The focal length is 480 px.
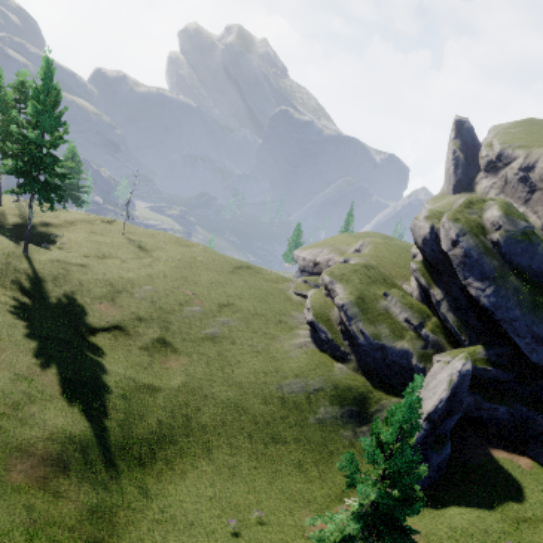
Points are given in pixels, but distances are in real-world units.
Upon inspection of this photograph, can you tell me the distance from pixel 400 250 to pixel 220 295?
20.2 metres

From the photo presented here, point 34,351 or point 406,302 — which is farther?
point 406,302

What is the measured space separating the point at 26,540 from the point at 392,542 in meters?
13.9

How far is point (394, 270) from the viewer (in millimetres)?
47749

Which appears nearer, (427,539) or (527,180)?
(427,539)

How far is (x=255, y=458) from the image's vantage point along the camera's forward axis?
2905cm

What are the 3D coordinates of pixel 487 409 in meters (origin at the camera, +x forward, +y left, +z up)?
(30.85, -15.25, -9.77)

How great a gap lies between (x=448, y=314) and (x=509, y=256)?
651cm

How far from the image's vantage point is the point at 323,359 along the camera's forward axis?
37697 millimetres

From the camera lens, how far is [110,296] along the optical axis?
41395 millimetres

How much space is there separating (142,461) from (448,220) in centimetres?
2739

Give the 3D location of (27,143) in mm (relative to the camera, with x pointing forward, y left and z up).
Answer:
(39987, 17482, 8970)

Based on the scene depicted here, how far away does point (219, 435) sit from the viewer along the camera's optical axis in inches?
1198

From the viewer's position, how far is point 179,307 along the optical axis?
4281 centimetres

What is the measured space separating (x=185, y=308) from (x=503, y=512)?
29.6 m

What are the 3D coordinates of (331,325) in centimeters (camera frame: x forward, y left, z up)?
(3986, -516, -466)

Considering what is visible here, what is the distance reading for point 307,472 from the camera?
2854 centimetres

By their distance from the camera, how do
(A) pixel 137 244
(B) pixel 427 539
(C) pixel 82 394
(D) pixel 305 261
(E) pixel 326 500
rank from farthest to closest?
(D) pixel 305 261 > (A) pixel 137 244 > (C) pixel 82 394 > (E) pixel 326 500 > (B) pixel 427 539

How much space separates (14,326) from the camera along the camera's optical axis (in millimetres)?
33067

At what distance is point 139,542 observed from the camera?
21.7 meters

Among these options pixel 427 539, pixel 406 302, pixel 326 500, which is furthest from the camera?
pixel 406 302

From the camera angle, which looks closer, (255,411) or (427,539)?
(427,539)

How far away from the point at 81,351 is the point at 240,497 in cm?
1477
